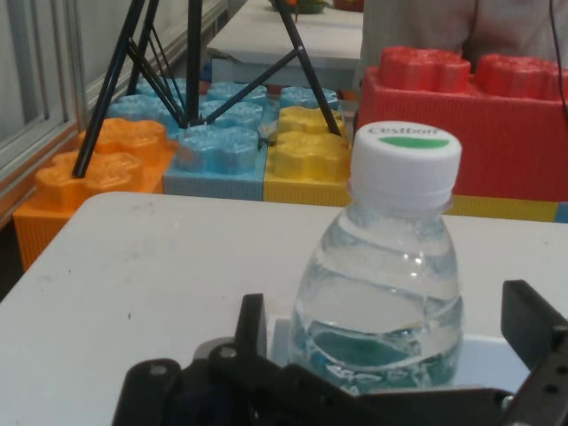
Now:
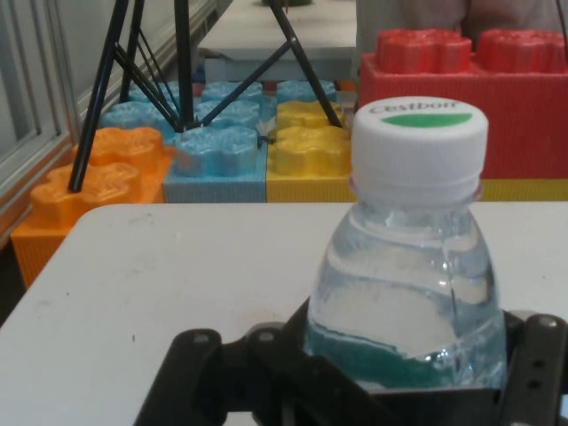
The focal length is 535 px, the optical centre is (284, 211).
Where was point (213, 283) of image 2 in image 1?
[207, 272]
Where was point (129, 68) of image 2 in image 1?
[138, 62]
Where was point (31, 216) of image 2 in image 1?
[34, 197]
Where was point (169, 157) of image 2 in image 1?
[171, 151]
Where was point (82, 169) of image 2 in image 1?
[87, 156]
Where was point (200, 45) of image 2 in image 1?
[209, 45]
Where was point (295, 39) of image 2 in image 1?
[302, 48]
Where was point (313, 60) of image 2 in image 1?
[318, 69]
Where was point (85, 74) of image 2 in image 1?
[95, 64]
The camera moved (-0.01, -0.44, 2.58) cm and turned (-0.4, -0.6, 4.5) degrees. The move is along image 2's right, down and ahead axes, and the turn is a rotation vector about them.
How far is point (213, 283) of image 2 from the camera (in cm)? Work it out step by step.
Same point in image 1: (207, 272)
Lens distortion: small
With the camera's turn undone = (207, 272) rotated by (0.4, 0.6, -4.5) degrees = (218, 274)
Disparity in y = 274 − 283 = -9 px, too small to triangulate
Estimated depth ≈ 39.6 cm
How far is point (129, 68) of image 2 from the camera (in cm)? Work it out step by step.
Same point in image 1: (138, 62)
Lens distortion: small
With the camera's turn undone = (138, 62) rotated by (0.4, 0.6, -4.5) degrees = (132, 70)
Disparity in x = 132 − 129 = 3 px, too small to triangulate
Estimated depth ≈ 71.4 cm
